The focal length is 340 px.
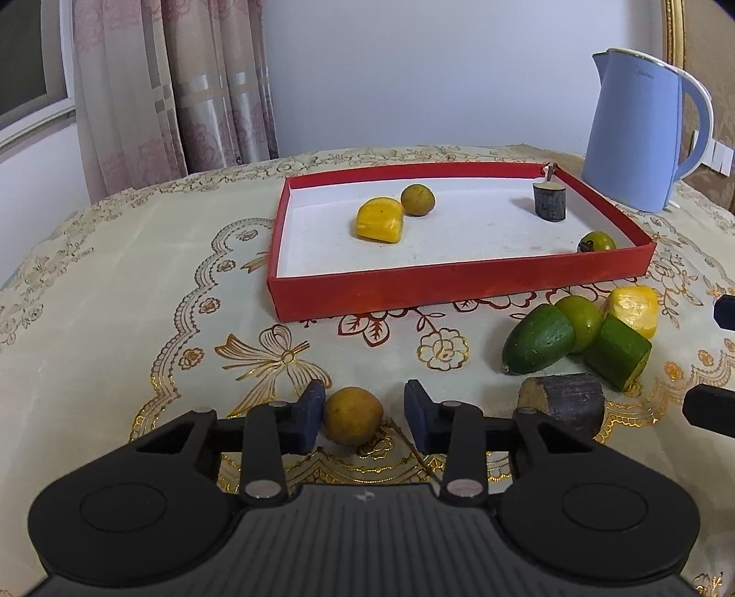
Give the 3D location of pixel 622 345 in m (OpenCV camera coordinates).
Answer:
(0.142, 0.022, 0.149)

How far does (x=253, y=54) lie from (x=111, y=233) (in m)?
0.840

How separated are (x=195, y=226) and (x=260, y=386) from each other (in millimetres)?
245

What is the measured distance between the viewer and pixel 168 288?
255mm

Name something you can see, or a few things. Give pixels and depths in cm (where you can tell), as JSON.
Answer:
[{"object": "blue kettle", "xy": [643, 133]}, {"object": "dark cylinder", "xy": [549, 202], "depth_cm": 29.6}, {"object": "green fruit", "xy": [596, 242], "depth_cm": 22.1}, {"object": "yellow chunk", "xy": [380, 219], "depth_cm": 26.9}, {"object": "small round brown fruit", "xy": [353, 416], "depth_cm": 14.2}, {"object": "red box", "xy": [455, 285], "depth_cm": 21.0}]

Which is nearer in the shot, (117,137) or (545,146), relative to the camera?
(117,137)

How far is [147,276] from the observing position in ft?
0.891

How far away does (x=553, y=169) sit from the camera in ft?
1.149

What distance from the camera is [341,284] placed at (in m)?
0.199

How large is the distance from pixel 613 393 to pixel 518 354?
69mm

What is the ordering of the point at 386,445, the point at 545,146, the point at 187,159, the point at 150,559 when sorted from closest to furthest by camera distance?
1. the point at 150,559
2. the point at 386,445
3. the point at 187,159
4. the point at 545,146

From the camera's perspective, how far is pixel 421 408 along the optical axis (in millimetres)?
109

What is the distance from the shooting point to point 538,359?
16.3cm

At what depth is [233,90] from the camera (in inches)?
32.04

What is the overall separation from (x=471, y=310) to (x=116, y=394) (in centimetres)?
23.8

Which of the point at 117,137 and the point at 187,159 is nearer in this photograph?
the point at 117,137

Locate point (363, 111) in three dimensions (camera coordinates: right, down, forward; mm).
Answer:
(-6, -655, 1033)

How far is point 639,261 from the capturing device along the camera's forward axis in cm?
22.0
